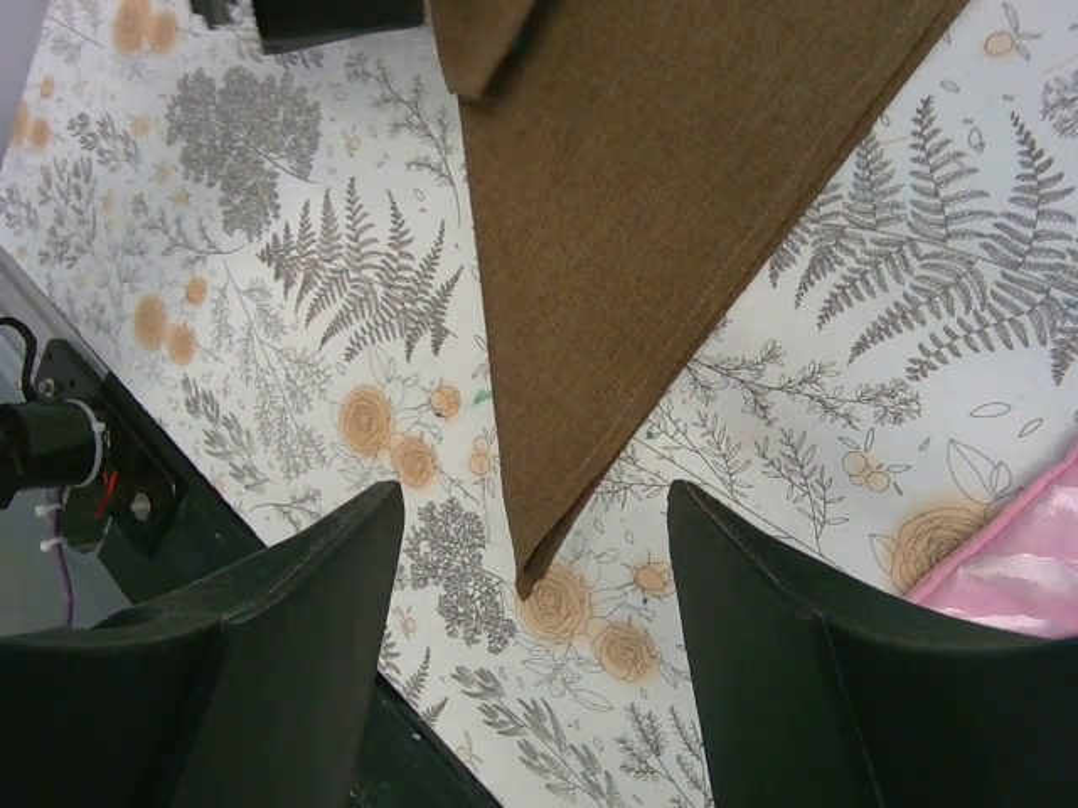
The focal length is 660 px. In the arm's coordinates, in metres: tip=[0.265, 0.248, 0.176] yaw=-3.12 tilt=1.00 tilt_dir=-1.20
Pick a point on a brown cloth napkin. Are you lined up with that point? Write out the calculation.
Brown cloth napkin: pixel (657, 138)
Where the gripper would land if it went straight down: (706, 468)
Gap right in the image ≈ -0.017 m
Gap up in the image ≈ 0.145 m
Image right, in the arm's axes = (cos(yaw), sin(yaw)) = (cos(-3.12), sin(-3.12)) = (-1.000, -0.022)
Image up, in the arm's axes = (-sin(yaw), cos(yaw)) = (0.022, -1.000)
Move = gap right · image right + gap up · image up = -0.017 · (-1.000, -0.022) + 0.145 · (0.022, -1.000) = (0.020, -0.145) m
New position = tip + move = (0.265, 0.248) + (0.020, -0.145) = (0.285, 0.103) m
Length of the move = √(0.020² + (-0.145)²) = 0.146 m
Lined up (within 0.02 m)? 0.146 ≥ 0.02, so no
